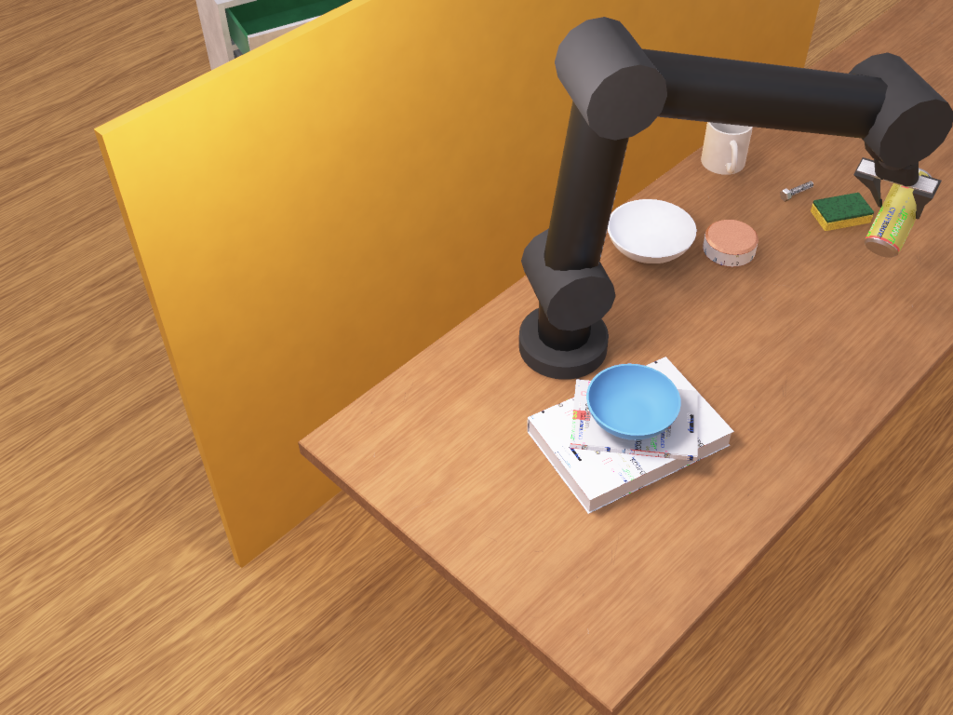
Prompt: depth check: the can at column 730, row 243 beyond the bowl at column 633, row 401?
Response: Yes.

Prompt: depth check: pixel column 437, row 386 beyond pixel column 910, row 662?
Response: No.

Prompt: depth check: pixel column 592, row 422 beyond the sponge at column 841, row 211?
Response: No.

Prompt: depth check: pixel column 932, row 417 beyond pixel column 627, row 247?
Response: Yes.

